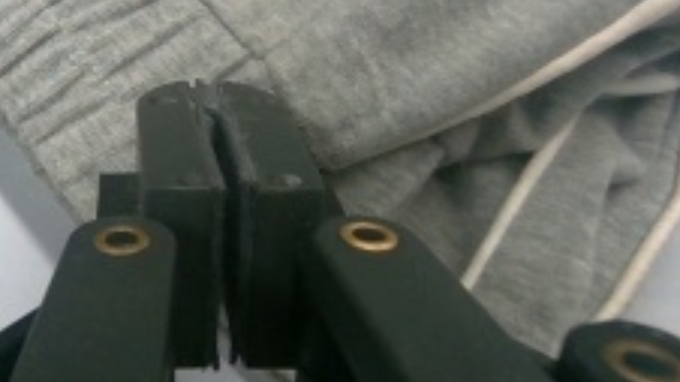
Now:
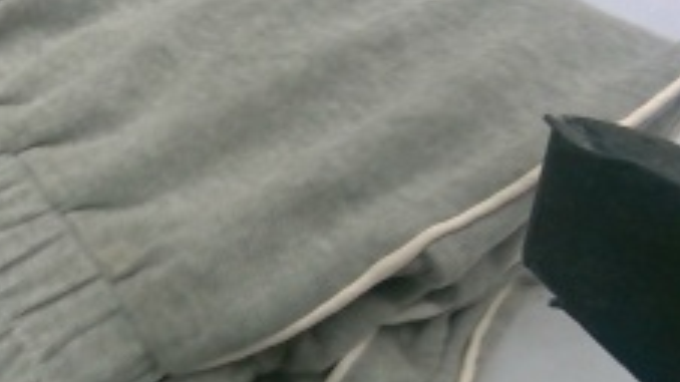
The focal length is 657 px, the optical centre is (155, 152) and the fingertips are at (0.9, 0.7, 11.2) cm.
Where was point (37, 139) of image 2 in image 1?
out of view
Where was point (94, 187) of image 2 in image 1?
out of view
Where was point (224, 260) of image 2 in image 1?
[417, 15]
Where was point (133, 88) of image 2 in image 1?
out of view
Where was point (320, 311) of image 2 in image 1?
[554, 67]
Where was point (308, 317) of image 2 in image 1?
[536, 75]
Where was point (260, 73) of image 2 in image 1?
out of view
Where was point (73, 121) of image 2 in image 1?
out of view
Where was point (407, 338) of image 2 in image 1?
[618, 119]
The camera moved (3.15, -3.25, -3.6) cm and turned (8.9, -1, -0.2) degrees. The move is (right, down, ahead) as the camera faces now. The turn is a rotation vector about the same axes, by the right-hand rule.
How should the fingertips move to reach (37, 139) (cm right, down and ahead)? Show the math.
In image 1: out of view, so can't triangulate
Depth by eye ≈ 20.0 cm
Right of the camera = (x - centre x) * depth / focal length = (37 - 155) * 20.0 / 657 = -3.6 cm
Down from the camera = (y - centre y) * depth / focal length = (139 - 152) * 20.0 / 657 = -0.4 cm
Offset = (right, down, depth) - fingertips = (-3.6, -0.4, 20.0) - (0.9, 0.7, 11.2) = (-4.5, -1.1, 8.8) cm
Between the fingers? no
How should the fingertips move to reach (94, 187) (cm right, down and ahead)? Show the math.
In image 1: out of view, so can't triangulate
Depth by eye ≈ 18.4 cm
Right of the camera = (x - centre x) * depth / focal length = (94 - 155) * 18.4 / 657 = -1.7 cm
Down from the camera = (y - centre y) * depth / focal length = (187 - 152) * 18.4 / 657 = 1.0 cm
Offset = (right, down, depth) - fingertips = (-1.7, 1.0, 18.4) - (0.9, 0.7, 11.2) = (-2.6, 0.3, 7.2) cm
Between the fingers? no
